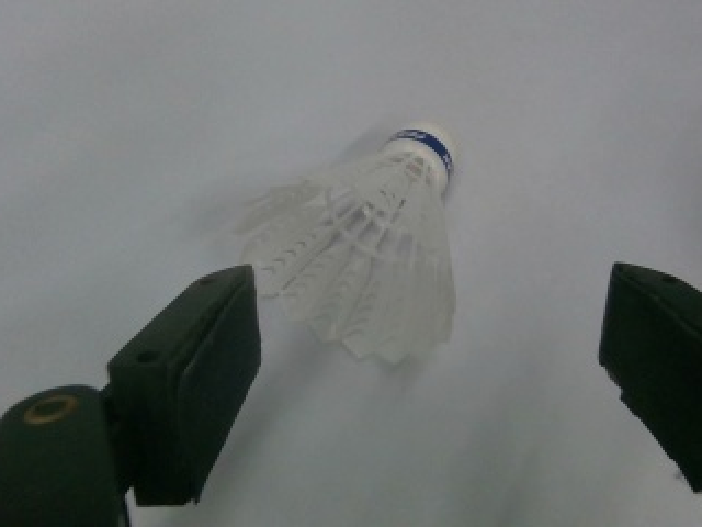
the white shuttlecock depth from viewpoint ... 16.9 cm
point <391, 266> distance to camera ... 16.8 cm
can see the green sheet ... False
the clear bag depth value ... Not in the image
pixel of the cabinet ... Not in frame
